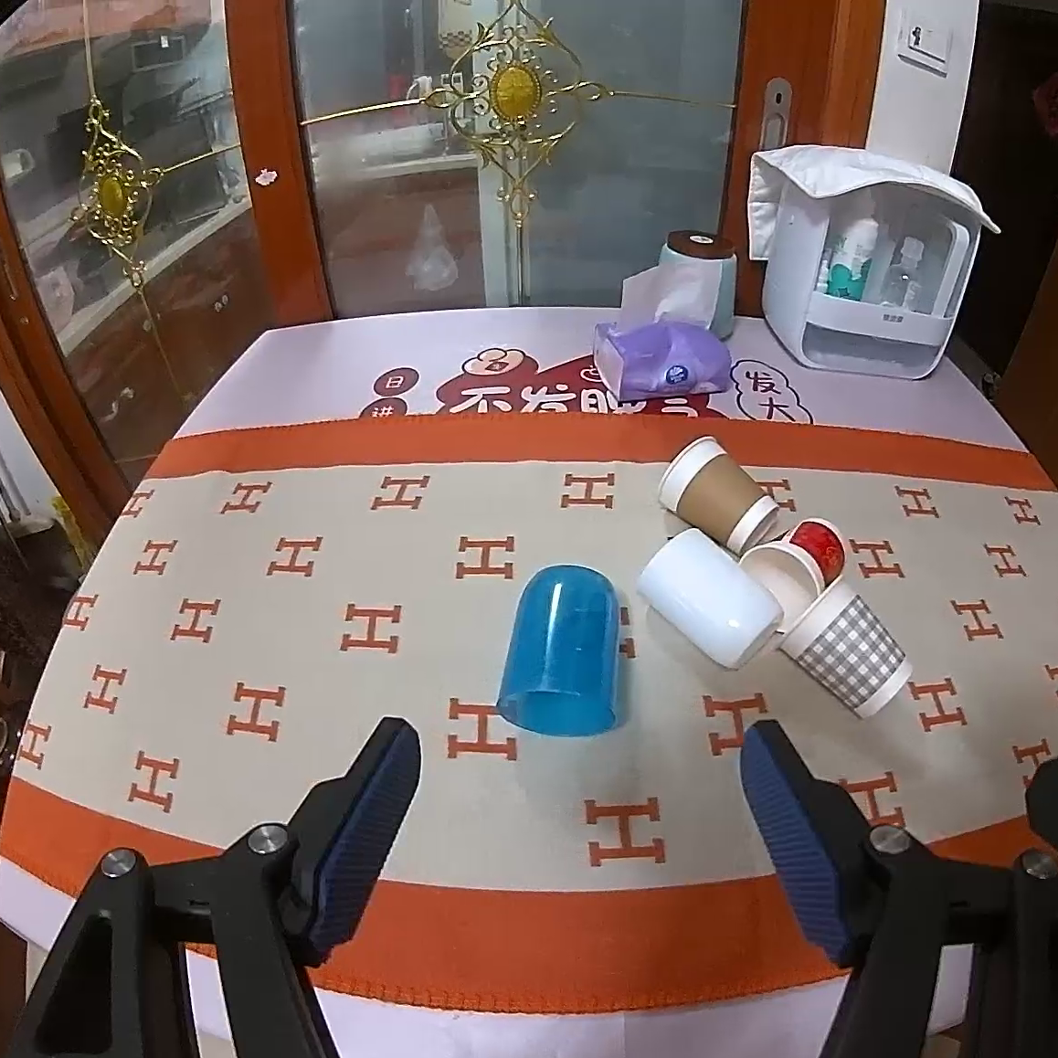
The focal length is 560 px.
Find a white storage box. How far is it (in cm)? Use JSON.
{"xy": [872, 274], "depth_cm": 60.1}
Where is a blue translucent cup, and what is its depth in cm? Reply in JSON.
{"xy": [563, 650], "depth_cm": 35.0}
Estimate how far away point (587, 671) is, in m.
0.348
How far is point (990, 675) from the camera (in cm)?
39.9
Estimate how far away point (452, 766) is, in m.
0.354
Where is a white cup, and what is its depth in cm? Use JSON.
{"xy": [709, 609], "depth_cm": 38.3}
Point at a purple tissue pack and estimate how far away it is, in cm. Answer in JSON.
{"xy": [663, 361], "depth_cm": 59.4}
